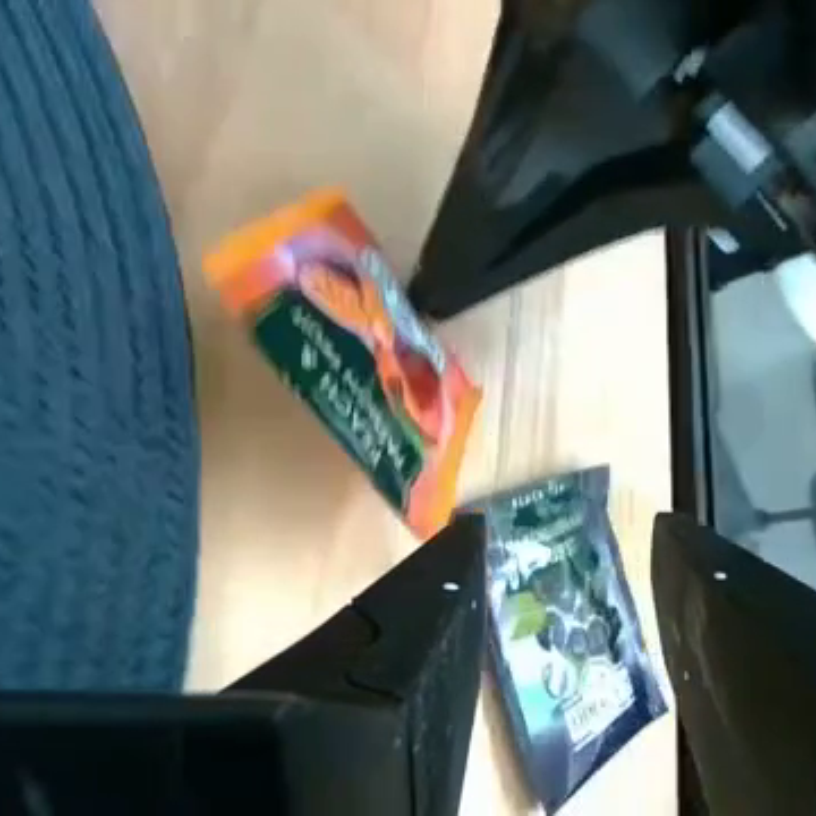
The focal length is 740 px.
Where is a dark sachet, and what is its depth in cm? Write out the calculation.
Position in the image: (570, 647)
Endpoints: (528, 483), (599, 769)
Span in the image = √((599 - 528)² + (769 - 483)²) = 295 px
Actual span ≈ 7.5 cm
Depth = focal length · actual span / span in the image = 740 · 7.5 / 295 = 18.8 cm
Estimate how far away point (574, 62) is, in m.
0.14
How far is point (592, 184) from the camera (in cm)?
16.1
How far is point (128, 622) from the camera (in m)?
0.11
